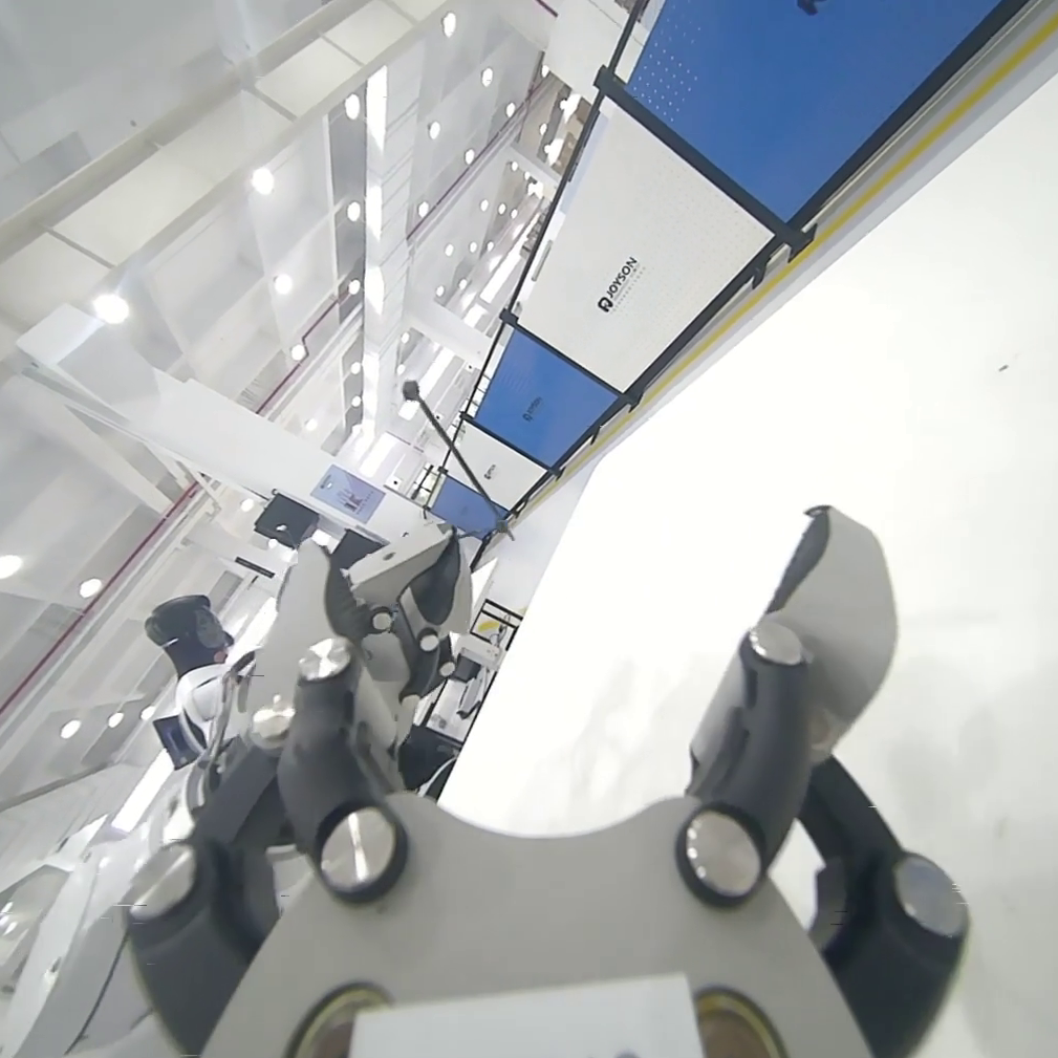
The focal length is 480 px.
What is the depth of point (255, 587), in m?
5.570
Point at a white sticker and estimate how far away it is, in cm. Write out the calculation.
Pixel: (621, 1043)
Edges: (351, 1041), (699, 1041)
Apparent size = 699 - 351 = 348 px
Real size ≈ 3.2 cm
Depth = focal length * real size / apparent size = 480 * 3.2 / 348 = 4.4 cm
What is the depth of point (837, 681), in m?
0.078
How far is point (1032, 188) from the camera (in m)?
0.237
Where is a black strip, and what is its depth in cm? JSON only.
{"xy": [607, 82], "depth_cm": 182.9}
